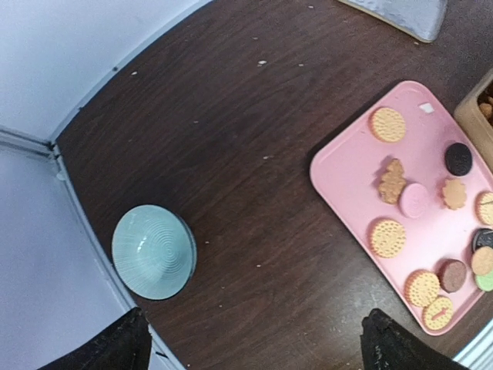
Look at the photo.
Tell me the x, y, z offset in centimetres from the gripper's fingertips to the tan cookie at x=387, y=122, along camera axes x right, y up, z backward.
(17.0, 14.2, -19.9)

